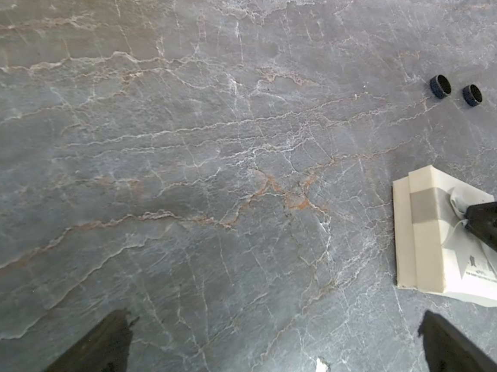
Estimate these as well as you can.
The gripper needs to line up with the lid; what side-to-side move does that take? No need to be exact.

Close to 0.10 m to the right.

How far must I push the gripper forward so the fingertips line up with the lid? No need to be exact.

0.07 m along the approach axis.

